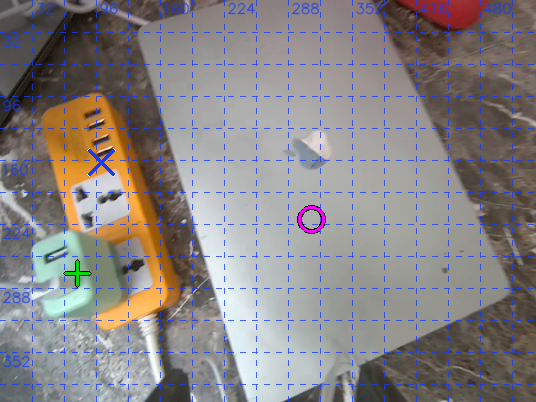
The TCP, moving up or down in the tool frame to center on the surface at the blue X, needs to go 0.015 meters up.
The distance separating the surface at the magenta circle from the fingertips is 0.152 meters.
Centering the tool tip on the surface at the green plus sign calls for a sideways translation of 0.104 meters left.
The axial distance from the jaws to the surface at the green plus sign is 0.068 meters.
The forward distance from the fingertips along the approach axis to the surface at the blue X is 0.149 meters.
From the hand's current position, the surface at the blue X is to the left.
